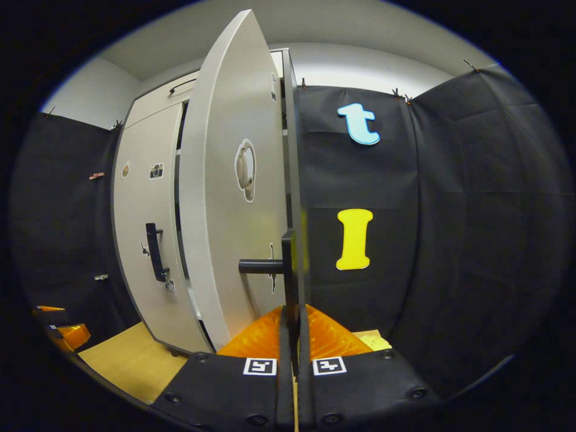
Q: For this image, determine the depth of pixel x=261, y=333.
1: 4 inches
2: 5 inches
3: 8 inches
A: 1
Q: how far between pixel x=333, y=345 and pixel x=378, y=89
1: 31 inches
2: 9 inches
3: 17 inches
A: 1
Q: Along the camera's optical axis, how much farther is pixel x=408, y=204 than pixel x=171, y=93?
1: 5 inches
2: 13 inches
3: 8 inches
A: 2
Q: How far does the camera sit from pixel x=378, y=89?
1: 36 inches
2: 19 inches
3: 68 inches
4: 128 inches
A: 2
